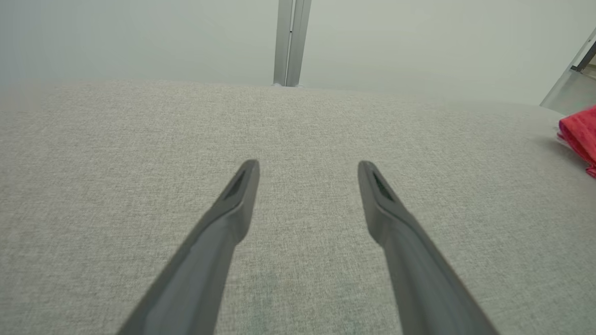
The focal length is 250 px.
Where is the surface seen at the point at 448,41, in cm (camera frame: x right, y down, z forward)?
(42.5, -35.7, 66.1)

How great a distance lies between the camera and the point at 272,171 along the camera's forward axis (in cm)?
21.9

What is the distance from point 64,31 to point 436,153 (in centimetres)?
78.0

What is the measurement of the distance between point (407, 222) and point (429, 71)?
79.8cm

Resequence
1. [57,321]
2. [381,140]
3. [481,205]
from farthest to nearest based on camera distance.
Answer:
1. [381,140]
2. [481,205]
3. [57,321]

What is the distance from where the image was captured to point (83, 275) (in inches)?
5.54

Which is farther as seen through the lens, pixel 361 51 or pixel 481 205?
pixel 361 51

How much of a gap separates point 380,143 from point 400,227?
0.22 meters

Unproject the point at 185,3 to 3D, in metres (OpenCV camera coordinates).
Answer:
(-0.248, -0.365, 0.520)

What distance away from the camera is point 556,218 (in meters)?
0.23

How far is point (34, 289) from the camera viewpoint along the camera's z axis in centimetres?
13.2

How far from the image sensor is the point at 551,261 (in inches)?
7.52

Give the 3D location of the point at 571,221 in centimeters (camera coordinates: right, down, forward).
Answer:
(26.8, 5.3, 22.6)

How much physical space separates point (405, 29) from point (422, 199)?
23.31 inches

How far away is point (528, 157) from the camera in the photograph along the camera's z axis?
0.991 ft

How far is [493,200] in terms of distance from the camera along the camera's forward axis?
0.23 meters

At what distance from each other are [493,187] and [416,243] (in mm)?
243

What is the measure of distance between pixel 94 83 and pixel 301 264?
1.183ft

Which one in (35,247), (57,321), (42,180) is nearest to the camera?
(57,321)

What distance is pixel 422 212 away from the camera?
20.8 centimetres

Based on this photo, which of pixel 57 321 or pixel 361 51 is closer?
pixel 57 321

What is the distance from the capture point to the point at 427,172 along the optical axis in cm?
24.6

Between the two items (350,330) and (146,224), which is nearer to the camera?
(350,330)
